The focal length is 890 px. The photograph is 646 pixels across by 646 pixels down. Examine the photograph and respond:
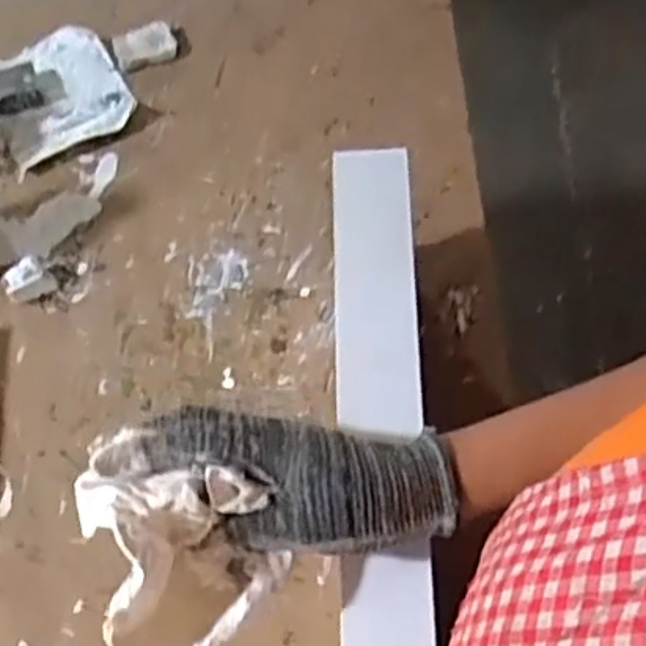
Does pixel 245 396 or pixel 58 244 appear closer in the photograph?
pixel 245 396

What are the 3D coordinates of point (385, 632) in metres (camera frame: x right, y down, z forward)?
(0.034, 0.164, 0.454)

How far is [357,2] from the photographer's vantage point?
903 millimetres

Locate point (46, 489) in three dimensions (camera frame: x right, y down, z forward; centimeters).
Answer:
(-21.0, 12.6, 65.6)

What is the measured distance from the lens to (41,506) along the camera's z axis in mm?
649

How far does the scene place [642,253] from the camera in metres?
1.947

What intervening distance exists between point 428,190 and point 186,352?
0.259 meters

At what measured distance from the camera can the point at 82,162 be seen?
2.681 ft

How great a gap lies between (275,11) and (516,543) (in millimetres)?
719

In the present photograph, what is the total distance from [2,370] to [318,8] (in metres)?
0.453

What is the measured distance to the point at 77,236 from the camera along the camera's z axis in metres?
0.783

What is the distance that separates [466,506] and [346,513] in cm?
6.1

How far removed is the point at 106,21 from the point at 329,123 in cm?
25.7

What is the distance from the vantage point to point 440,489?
436mm

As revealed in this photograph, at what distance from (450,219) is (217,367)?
23.8 centimetres

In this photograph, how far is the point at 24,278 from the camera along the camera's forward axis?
0.727m

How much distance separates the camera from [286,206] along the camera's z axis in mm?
796

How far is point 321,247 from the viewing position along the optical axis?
0.771 meters

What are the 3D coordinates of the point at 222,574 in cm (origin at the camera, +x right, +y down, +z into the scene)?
(-5.3, 13.2, 45.2)
